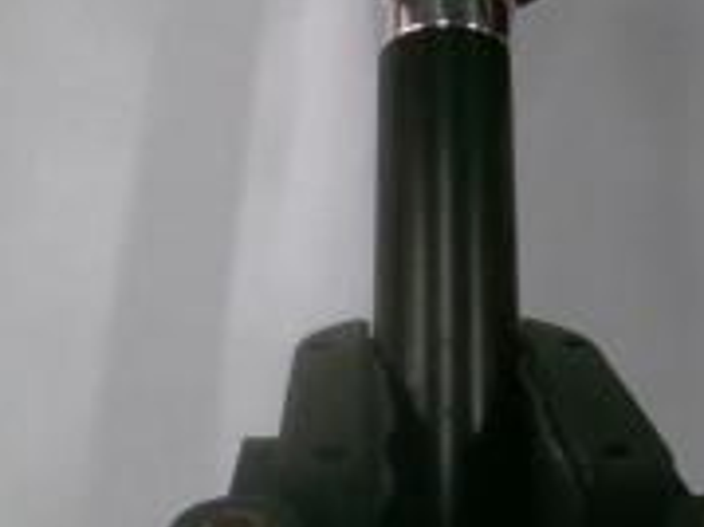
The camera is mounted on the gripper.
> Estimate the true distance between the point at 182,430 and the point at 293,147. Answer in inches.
2.3 in
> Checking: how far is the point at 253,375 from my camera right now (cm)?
15.2 cm
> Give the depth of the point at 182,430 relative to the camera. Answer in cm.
14.7 cm
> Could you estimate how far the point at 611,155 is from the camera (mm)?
177 mm
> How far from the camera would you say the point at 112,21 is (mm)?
174 mm
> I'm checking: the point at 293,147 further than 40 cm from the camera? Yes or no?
no
